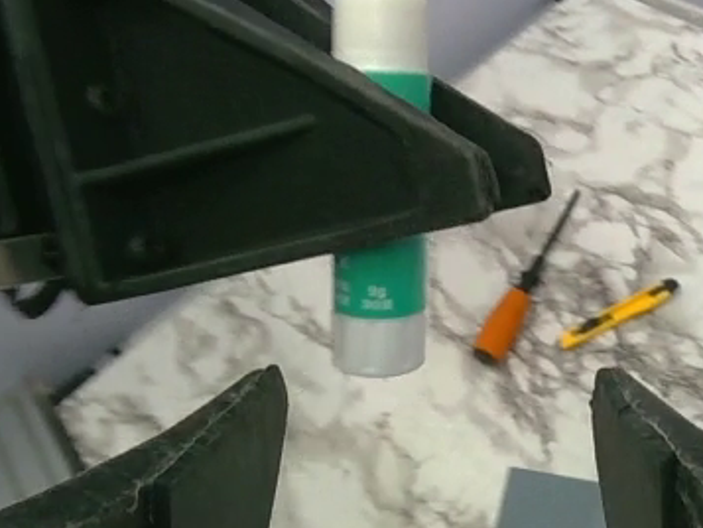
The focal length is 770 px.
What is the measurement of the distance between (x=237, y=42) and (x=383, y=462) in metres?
0.489

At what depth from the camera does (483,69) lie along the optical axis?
816 mm

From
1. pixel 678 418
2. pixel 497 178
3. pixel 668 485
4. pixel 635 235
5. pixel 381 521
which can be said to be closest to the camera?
pixel 668 485

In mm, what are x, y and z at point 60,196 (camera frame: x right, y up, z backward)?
(-55, 13, -157)

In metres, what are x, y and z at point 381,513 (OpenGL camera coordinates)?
(0.023, -0.185, -0.570)

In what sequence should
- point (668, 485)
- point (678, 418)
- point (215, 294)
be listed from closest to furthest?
1. point (668, 485)
2. point (678, 418)
3. point (215, 294)

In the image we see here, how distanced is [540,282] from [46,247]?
519mm

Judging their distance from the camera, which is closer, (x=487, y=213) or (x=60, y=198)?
(x=487, y=213)

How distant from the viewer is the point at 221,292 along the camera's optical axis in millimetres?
765

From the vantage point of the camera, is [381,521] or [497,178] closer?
[497,178]

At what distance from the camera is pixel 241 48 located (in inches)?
5.78

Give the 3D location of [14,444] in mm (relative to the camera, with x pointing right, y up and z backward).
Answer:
(-304, -165, -749)

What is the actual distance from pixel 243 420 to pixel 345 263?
0.040m

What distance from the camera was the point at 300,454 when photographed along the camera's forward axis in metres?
0.626

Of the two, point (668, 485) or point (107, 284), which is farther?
point (107, 284)

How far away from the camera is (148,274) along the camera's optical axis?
15.6cm

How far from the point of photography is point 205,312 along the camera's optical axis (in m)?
0.759

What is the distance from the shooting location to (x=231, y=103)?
15.0 centimetres

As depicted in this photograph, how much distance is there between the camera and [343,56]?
14.5 centimetres

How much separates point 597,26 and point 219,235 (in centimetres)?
73.9

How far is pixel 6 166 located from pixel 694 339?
1.675 ft

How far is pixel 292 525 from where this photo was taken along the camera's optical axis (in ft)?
1.945

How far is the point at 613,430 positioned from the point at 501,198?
0.175ft
